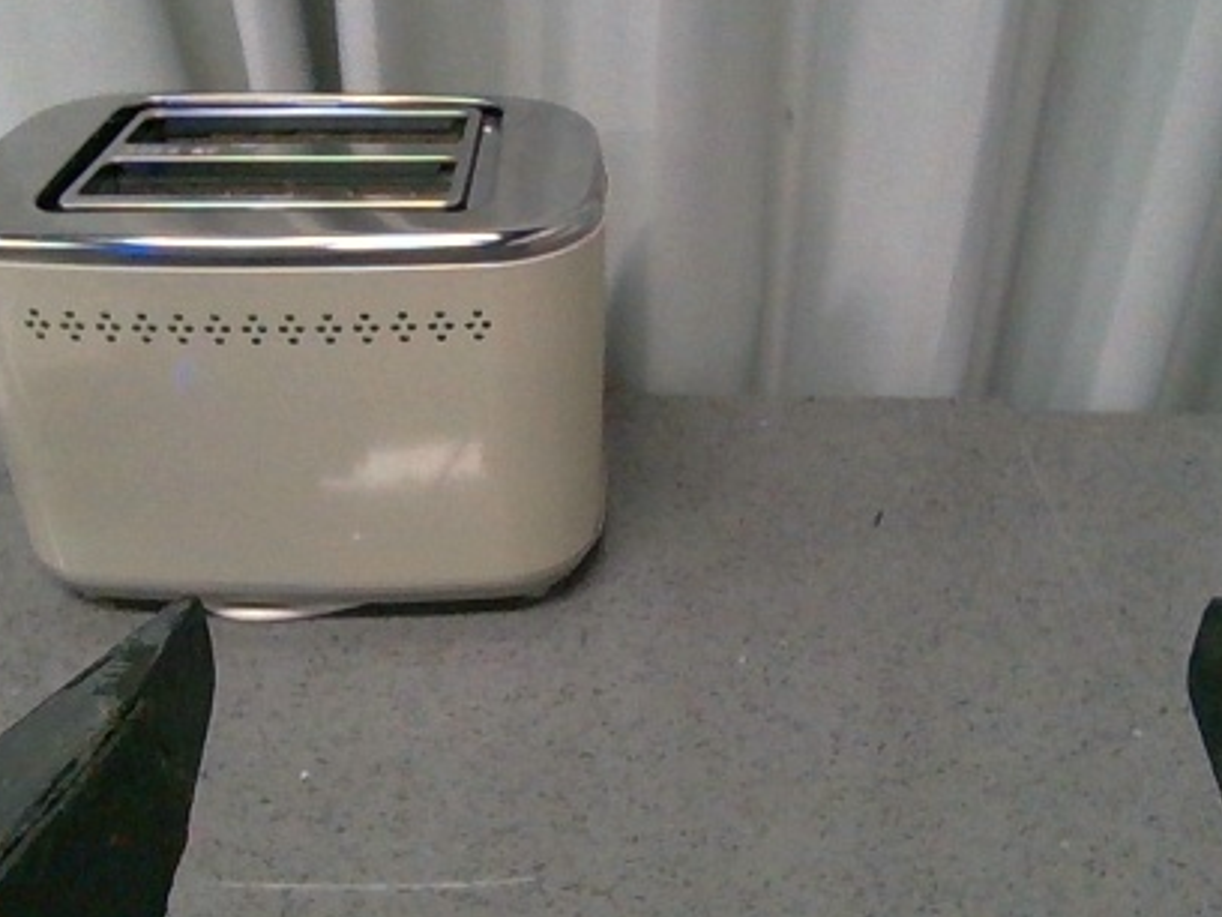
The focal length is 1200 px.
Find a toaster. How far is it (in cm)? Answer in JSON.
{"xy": [295, 349], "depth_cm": 42.8}
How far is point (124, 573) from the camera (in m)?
0.489
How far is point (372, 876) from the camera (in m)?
0.398
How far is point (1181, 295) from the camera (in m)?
0.627
